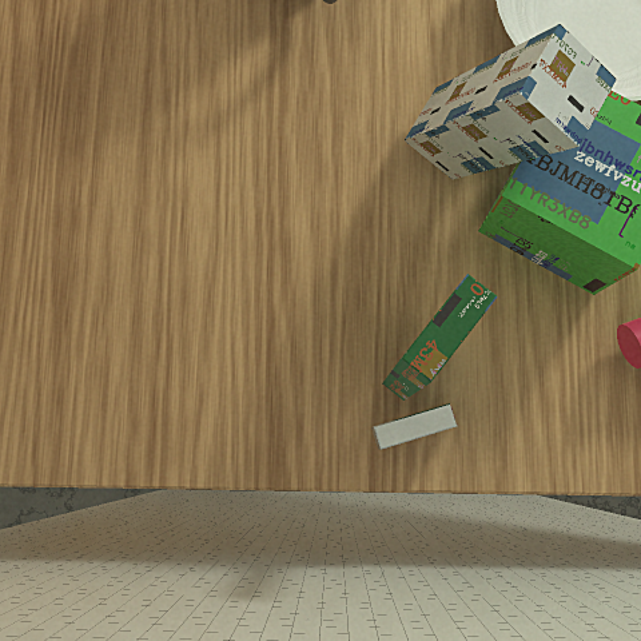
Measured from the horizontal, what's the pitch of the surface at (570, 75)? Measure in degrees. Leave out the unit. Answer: 25
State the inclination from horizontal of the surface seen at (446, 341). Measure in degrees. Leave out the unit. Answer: 0
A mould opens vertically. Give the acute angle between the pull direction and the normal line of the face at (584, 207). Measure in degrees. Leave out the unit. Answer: 0
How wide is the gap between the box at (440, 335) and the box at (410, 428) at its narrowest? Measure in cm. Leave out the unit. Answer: 1
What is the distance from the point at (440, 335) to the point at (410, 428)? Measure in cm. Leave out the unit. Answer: 12
